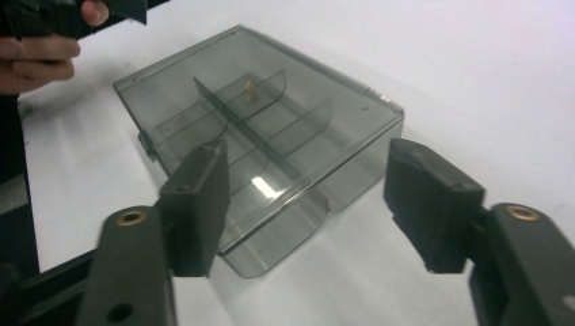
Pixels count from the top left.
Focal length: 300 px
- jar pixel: Not in this picture.
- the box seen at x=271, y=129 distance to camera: 23.7 cm.
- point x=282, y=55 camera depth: 23.5 cm.
